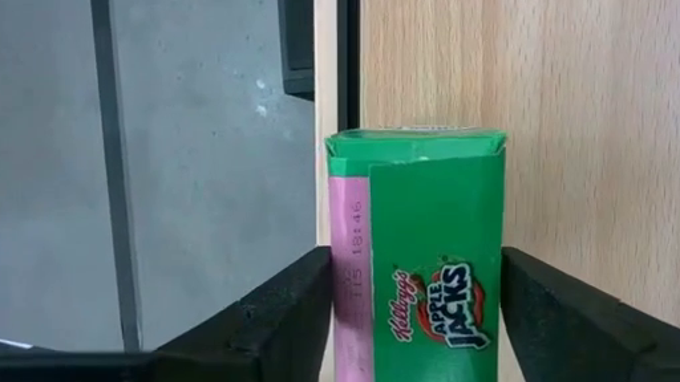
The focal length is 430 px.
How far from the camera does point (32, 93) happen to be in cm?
151.6

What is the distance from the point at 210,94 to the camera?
4.175 ft

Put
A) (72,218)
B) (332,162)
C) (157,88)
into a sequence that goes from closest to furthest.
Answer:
(332,162) → (157,88) → (72,218)

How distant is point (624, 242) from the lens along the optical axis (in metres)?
0.182

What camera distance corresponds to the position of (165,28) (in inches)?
51.01

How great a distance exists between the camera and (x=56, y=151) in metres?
1.518

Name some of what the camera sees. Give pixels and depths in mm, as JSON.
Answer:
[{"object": "shelf board", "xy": [612, 146], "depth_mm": 179}]

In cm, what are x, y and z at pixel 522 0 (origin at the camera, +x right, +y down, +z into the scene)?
(8.2, -8.5, 18.5)

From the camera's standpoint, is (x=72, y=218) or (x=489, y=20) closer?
(x=489, y=20)

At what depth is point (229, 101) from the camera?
1.252 m

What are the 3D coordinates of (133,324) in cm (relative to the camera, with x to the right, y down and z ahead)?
(-69.3, 45.1, 151.0)

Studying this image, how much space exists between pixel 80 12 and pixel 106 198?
0.586 m

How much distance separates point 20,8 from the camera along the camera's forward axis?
148.0cm

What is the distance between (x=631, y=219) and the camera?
7.08 inches

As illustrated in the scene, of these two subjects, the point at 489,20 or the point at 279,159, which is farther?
the point at 279,159

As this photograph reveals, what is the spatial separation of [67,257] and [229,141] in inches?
31.22

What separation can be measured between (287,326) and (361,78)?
6.62 inches

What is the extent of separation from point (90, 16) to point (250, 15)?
56.2 cm
